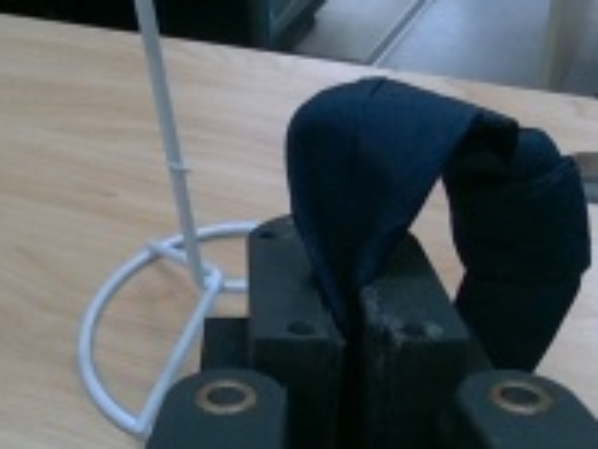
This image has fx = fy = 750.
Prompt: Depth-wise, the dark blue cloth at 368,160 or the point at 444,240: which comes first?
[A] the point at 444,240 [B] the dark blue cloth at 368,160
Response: [B]

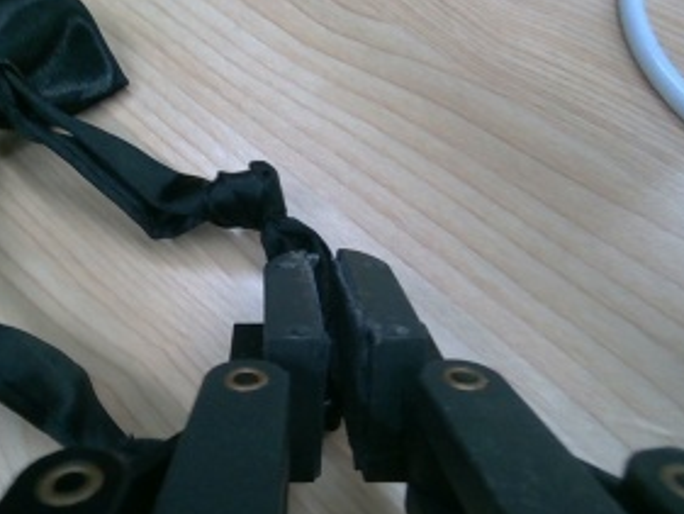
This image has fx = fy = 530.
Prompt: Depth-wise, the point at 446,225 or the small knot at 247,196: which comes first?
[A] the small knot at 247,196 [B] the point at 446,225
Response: [A]

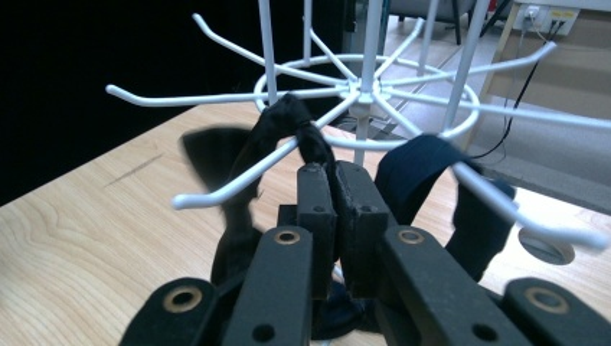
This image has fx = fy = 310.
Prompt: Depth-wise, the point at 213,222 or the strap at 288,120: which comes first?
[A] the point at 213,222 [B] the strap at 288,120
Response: [B]

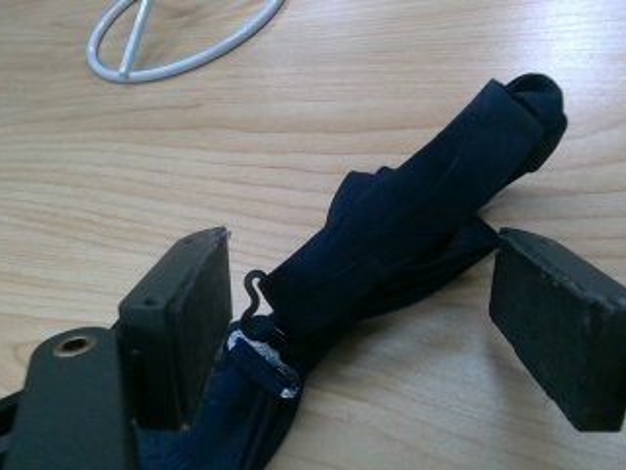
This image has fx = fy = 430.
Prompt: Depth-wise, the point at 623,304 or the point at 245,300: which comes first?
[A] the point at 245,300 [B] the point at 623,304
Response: [B]

